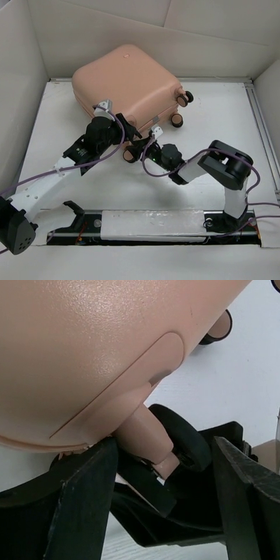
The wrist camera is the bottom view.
which farther the spot at (140, 544) or the caster stem at (149, 439): the spot at (140, 544)
depth to the spot at (56, 368): 116 millimetres
the spot at (72, 490) range from camera: 89 millimetres
viewer distance to the spot at (23, 347): 112 millimetres
Euclidean the spot at (72, 490)–the caster stem at (149, 439): 67 millimetres
